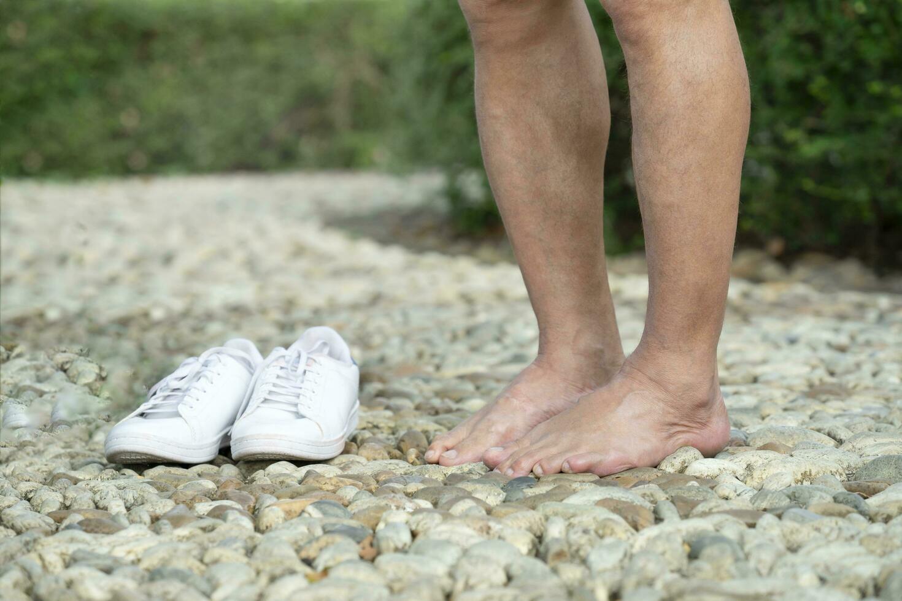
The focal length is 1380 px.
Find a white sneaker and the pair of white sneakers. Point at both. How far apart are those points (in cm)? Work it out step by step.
White sneaker: at (188, 408), depth ≈ 120.0 cm
Pair of white sneakers: at (246, 405), depth ≈ 123.8 cm
Gap in the image plane ≈ 4.5 cm
Depth gap = 123.8 - 120.0 = 3.8 cm
Distance = √(gap in the image plane² + depth gap²) = √(4.5² + 3.8²) = 5.9 cm
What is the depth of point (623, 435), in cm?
113.5
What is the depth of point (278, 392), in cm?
122.4
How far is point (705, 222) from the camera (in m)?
1.081
